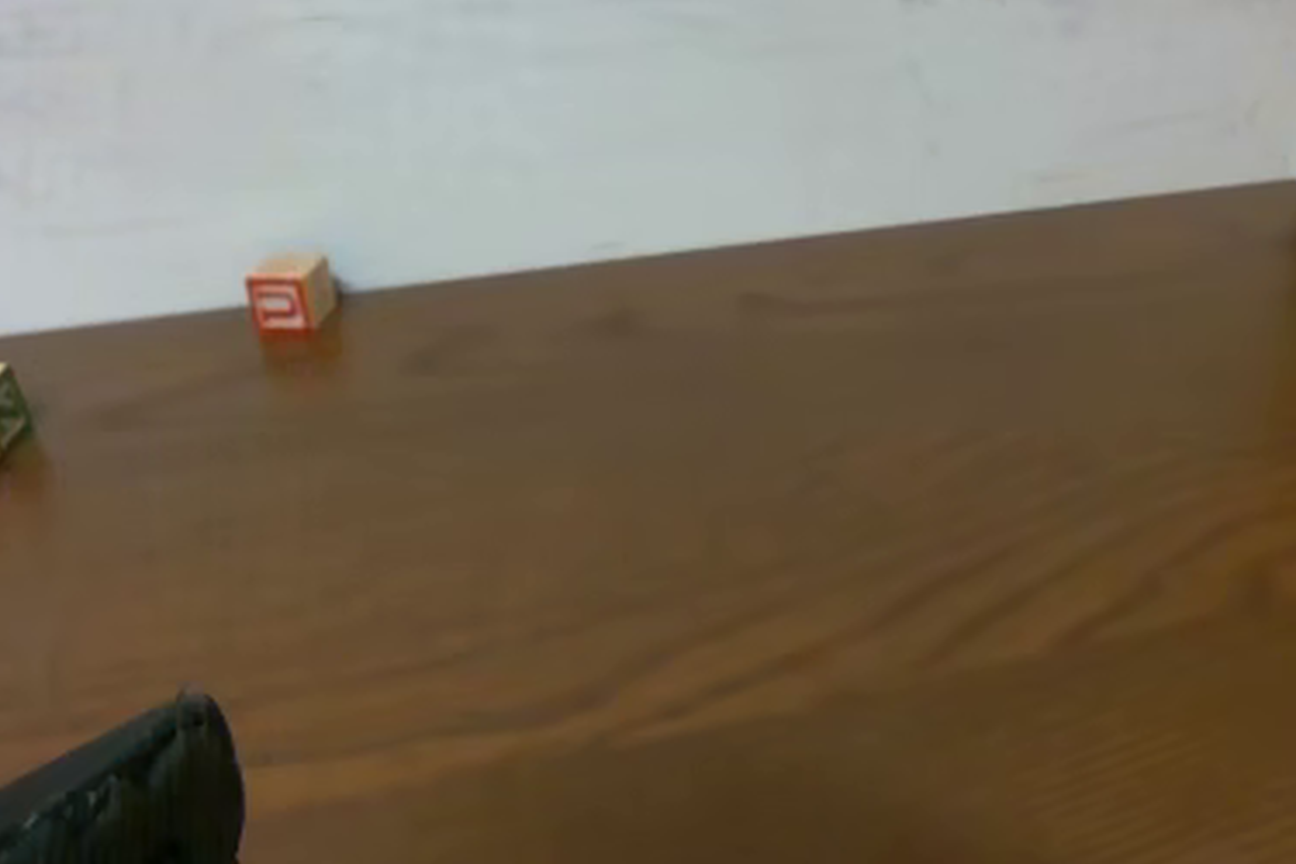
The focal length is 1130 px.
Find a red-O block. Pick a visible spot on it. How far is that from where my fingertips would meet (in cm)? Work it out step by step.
Where the fingertips would meet: at (771, 798), depth ~ 9.5 cm
Red-O block: at (288, 285), depth ~ 53.6 cm
Ahead = object depth - fingertip depth = 53.6 - 9.5 = 44.1 cm
Right of the fingertips ~ -23.2 cm
Down from the fingertips ~ -8.3 cm
Straight-line distance = sqrt(ahead**2 + right**2 + down**2) = sqrt(44.1**2 + (-23.2)**2 + (-8.3)**2) = 50.5 cm
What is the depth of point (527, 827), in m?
0.297
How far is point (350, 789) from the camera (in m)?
0.308
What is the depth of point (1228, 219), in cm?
66.0
